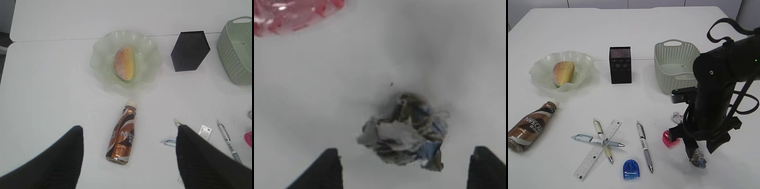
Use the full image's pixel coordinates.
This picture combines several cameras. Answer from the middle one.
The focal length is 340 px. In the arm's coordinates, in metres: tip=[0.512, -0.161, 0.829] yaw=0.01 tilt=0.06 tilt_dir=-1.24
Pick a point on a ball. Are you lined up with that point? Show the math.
Ball: at (404, 135)
Going straight down, the gripper lands at: (402, 142)
Error right in the picture ≈ 0.000 m
Error up in the picture ≈ 0.004 m
Picture right, in the arm's axes = (cos(yaw), sin(yaw)) = (cos(0.01), sin(0.01)) = (1.000, 0.010)
Picture up, in the arm's axes = (-sin(yaw), cos(yaw)) = (-0.010, 1.000)
Move = error right * picture right + error up * picture up = 0.000 * (1.000, 0.010) + 0.004 * (-0.010, 1.000) = (0.000, 0.004) m
Target = tip + move = (0.512, -0.161) + (0.000, 0.004) = (0.512, -0.157) m
Length of the move = sqrt(0.000^2 + 0.004^2) = 0.004 m
Lined up (within 0.02 m)? 0.004 < 0.02, so yes
